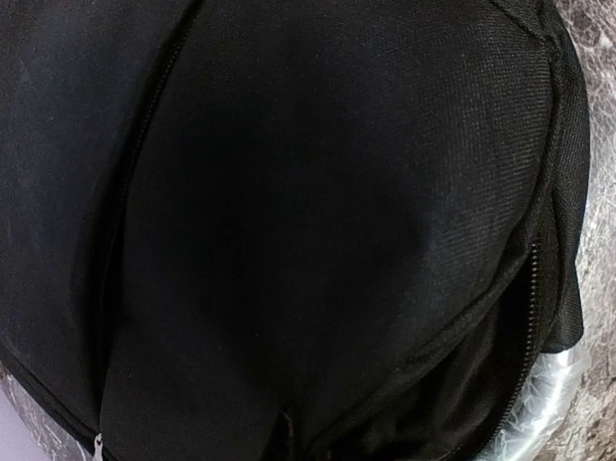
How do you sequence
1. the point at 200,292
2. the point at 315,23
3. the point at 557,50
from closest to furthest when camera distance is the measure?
the point at 557,50 < the point at 315,23 < the point at 200,292

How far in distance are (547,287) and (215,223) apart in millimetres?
126

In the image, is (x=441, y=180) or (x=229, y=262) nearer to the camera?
(x=441, y=180)

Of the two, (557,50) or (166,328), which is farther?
(166,328)

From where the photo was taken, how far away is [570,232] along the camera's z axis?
3.55 inches

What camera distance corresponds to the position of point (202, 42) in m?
0.139

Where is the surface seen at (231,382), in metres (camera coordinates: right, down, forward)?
(-0.032, 0.065, 0.133)

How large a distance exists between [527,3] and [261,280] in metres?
0.145

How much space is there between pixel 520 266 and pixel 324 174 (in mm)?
71

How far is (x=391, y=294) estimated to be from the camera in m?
0.096

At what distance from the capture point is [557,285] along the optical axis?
3.62 inches

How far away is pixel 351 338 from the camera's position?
3.98 inches

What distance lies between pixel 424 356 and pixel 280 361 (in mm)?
54

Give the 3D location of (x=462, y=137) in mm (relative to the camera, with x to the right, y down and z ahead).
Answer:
(47, -28, 94)

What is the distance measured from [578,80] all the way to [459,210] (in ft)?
0.233

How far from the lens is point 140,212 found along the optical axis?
152mm

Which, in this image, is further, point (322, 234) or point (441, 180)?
point (322, 234)

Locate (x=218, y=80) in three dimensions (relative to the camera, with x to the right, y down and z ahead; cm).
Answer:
(-3.9, -6.6, 13.7)

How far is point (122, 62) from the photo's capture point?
151mm

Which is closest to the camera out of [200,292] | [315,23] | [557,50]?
[557,50]

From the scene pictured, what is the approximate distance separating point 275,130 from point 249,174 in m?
0.020

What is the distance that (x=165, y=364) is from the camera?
145 mm

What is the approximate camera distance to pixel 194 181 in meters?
0.141
